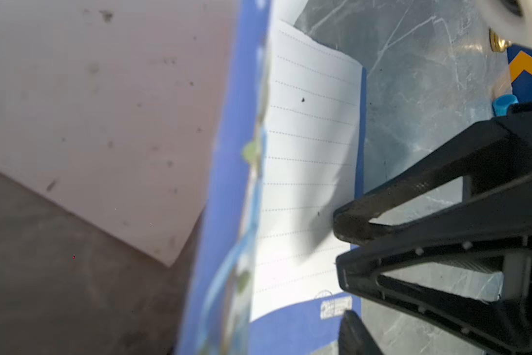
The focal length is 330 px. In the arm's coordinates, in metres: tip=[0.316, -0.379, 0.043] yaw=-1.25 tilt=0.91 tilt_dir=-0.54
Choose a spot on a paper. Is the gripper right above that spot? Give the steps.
Paper: at (314, 100)
Where the gripper would land: (234, 307)
Error right in the image: about 0.044 m
Error up in the image: about 0.071 m
Image right, in the arm's axes = (cos(yaw), sin(yaw)) = (cos(-1.25), sin(-1.25)) = (0.315, -0.949)
Image up, in the arm's axes = (-sin(yaw), cos(yaw)) = (0.949, 0.315)
Move = error right * image right + error up * image up = 0.044 * (0.315, -0.949) + 0.071 * (0.949, 0.315) = (0.081, -0.019) m
Goal = tip + move = (0.316, -0.379) + (0.081, -0.019) = (0.397, -0.398) m
Distance to move = sqrt(0.081^2 + (-0.019)^2) = 0.083 m
Lined up (within 0.02 m)? 0.083 >= 0.02, so no
